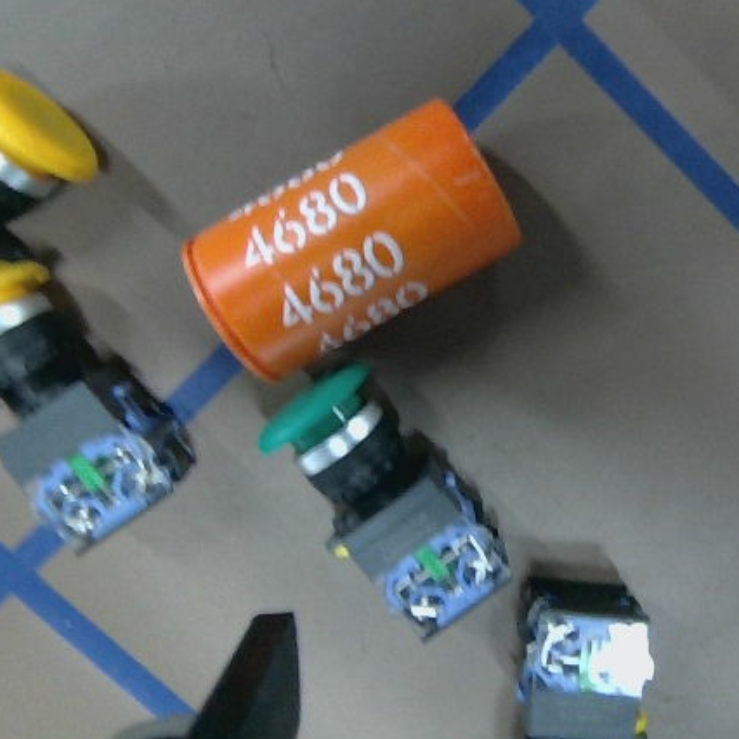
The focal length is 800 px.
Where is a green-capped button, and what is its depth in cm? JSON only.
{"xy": [332, 401], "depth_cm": 21.5}
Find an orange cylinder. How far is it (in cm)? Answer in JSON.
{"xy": [394, 219], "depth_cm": 20.1}
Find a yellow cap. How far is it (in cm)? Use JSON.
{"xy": [19, 118], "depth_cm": 20.7}
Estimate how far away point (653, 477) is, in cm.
25.9
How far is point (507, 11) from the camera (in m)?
0.240
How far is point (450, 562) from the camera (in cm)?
22.9
